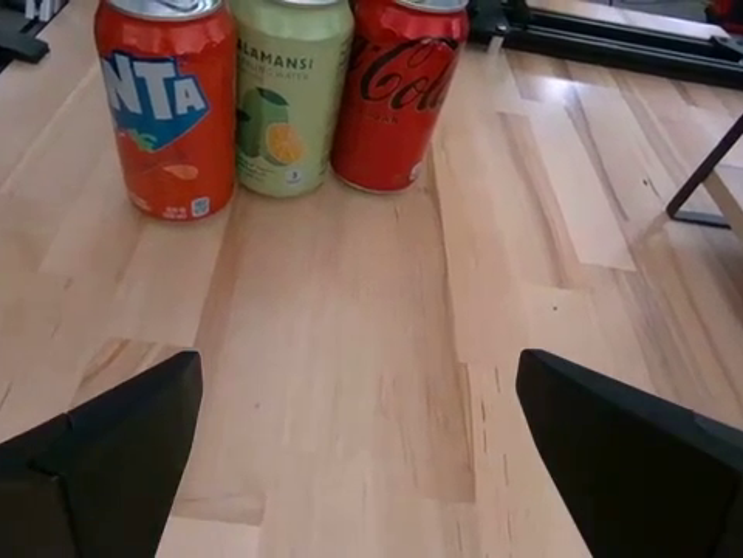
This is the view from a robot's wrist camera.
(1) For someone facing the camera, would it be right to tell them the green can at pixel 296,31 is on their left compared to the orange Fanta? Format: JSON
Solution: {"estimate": "yes"}
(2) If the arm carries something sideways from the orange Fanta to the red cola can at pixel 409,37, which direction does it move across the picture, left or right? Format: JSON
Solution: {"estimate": "right"}
